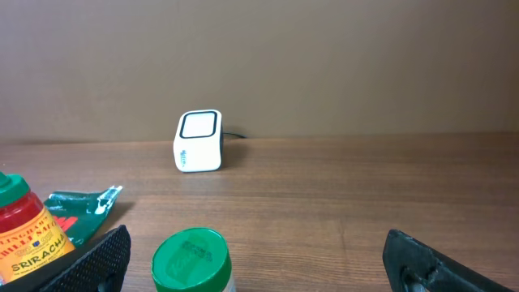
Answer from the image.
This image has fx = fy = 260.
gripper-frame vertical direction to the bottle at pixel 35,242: down
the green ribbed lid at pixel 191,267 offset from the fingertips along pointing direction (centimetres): 7.9
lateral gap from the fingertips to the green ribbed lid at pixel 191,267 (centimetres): left 5.3
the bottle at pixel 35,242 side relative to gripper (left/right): left
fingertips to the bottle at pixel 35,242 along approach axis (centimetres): 9.7
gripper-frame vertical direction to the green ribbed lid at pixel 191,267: down
